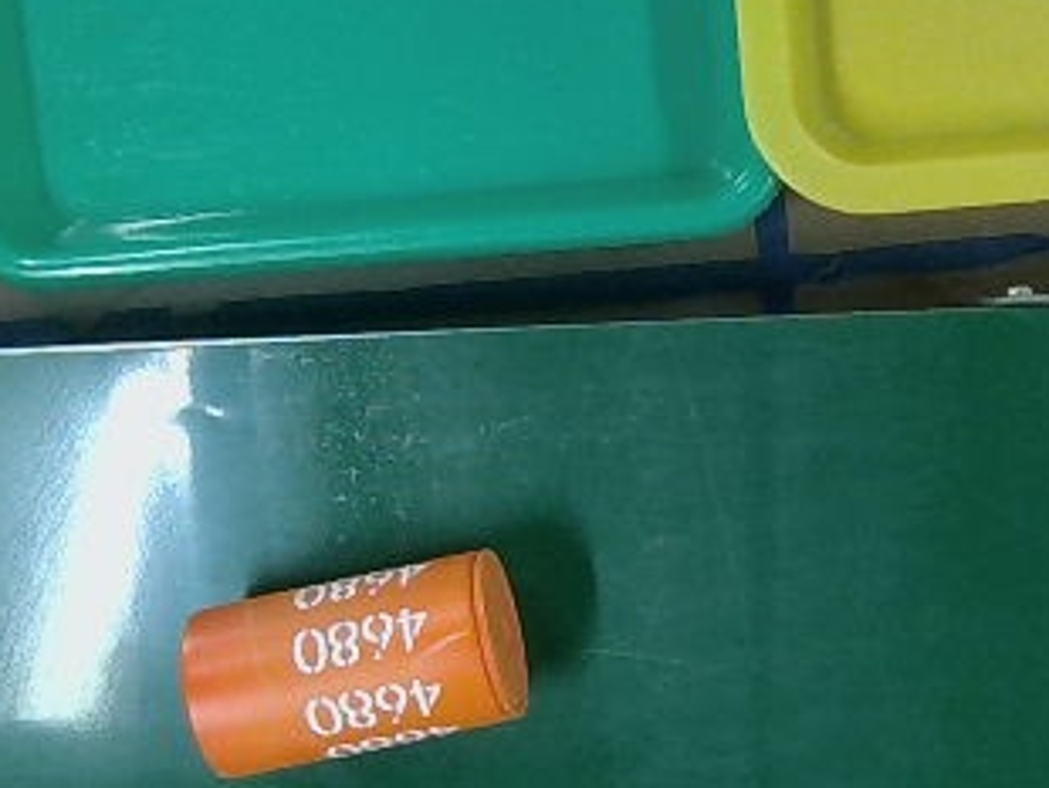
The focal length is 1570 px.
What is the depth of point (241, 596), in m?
0.436
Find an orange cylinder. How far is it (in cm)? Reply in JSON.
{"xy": [411, 651], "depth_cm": 40.8}
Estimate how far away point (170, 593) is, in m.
0.436
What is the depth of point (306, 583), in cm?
43.6
